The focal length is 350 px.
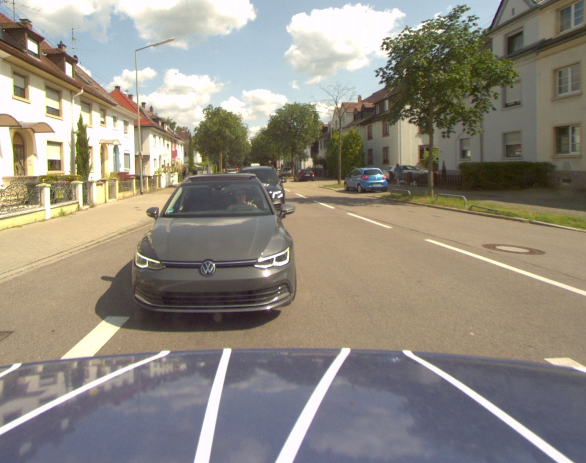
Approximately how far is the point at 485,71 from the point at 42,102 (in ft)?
64.1

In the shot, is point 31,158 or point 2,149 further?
point 31,158

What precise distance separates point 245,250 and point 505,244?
266 inches

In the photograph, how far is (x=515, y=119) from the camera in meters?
22.7

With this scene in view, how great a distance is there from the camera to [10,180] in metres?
12.0

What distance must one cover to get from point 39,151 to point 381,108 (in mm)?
37153

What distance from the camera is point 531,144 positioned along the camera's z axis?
21.9 meters

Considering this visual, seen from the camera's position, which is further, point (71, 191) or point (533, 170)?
point (533, 170)

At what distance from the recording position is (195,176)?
45.1 metres

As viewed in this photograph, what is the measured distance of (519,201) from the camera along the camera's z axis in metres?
16.4

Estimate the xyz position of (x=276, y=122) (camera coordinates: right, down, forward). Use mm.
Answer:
(-2598, -14906, 46580)

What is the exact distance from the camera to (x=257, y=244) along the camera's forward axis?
3821 millimetres

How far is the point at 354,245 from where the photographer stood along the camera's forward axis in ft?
25.5

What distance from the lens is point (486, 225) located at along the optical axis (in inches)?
443

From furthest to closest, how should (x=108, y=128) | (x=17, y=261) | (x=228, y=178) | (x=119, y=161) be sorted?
(x=228, y=178)
(x=119, y=161)
(x=108, y=128)
(x=17, y=261)

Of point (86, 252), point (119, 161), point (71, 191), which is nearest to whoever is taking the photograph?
point (86, 252)

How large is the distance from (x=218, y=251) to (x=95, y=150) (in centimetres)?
2210

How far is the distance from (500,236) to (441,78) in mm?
7174

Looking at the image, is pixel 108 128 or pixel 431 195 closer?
pixel 431 195

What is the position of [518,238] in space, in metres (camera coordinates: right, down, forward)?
(4.94, 0.04, 9.23)

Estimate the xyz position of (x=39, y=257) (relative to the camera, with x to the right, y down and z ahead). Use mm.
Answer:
(-4918, 548, 6150)

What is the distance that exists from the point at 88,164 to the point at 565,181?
25.4 metres

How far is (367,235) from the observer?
9.02 m
